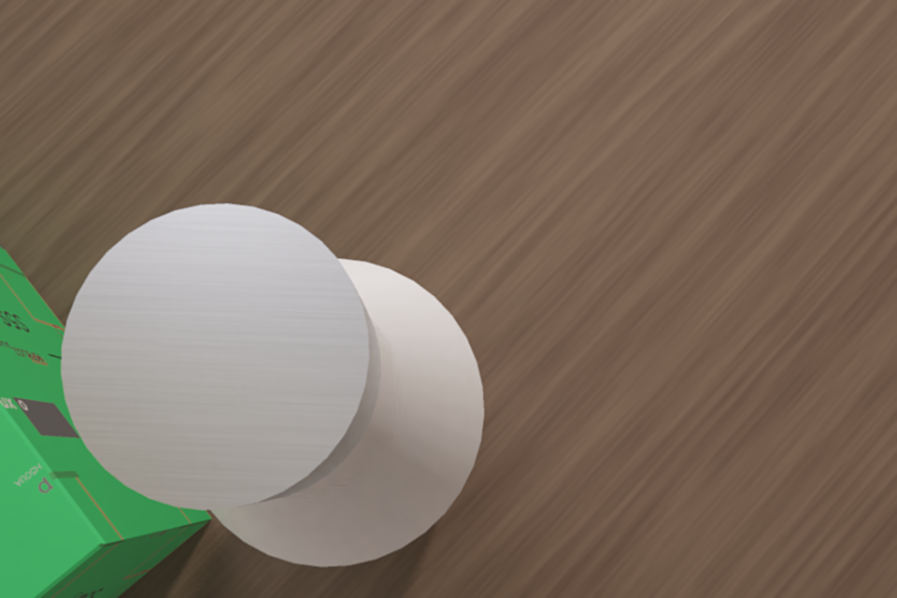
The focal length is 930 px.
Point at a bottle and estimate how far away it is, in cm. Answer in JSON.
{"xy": [273, 385], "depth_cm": 9.0}
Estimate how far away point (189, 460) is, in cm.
8.9
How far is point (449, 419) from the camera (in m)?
0.164
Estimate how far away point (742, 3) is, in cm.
34.6
